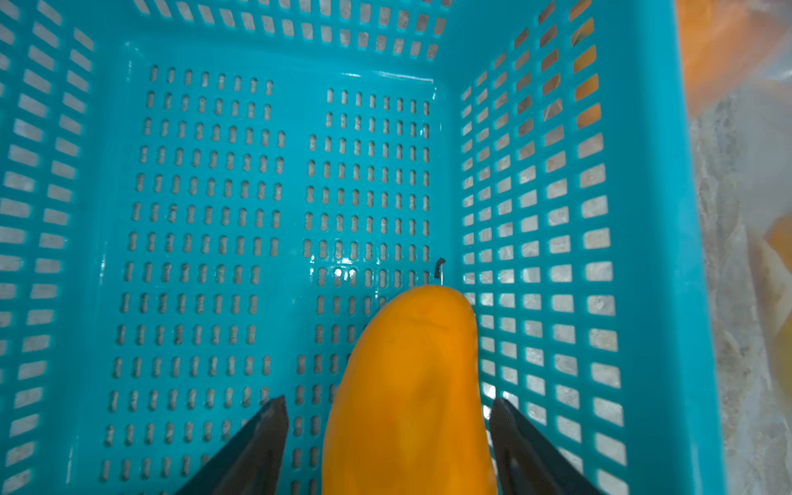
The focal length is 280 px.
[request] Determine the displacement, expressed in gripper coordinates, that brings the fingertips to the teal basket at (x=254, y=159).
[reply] 8.0 cm left; 6.0 cm up; 10.6 cm forward
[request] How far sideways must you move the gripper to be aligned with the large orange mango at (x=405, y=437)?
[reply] 0.6 cm right
